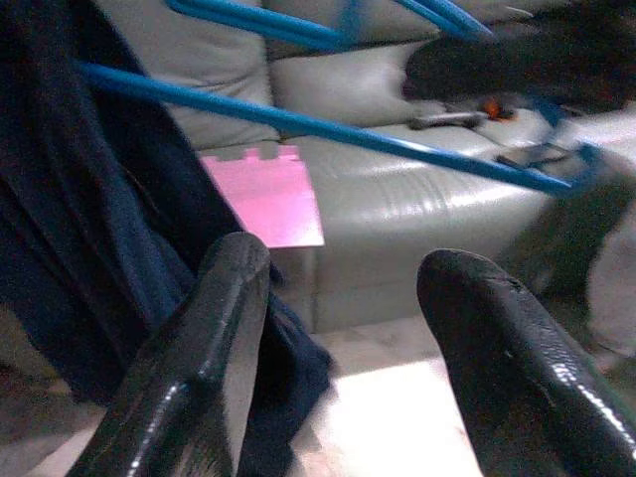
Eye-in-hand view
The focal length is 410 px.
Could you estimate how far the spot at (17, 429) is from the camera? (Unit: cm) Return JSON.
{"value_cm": 86.1}
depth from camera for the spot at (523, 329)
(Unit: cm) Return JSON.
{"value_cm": 6.3}
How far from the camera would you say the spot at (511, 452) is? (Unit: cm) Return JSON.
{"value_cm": 6.1}
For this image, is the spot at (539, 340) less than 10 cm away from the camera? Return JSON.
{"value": true}
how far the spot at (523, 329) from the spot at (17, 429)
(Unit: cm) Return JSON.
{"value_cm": 112.2}
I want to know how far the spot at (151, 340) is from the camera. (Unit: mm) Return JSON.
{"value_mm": 64}
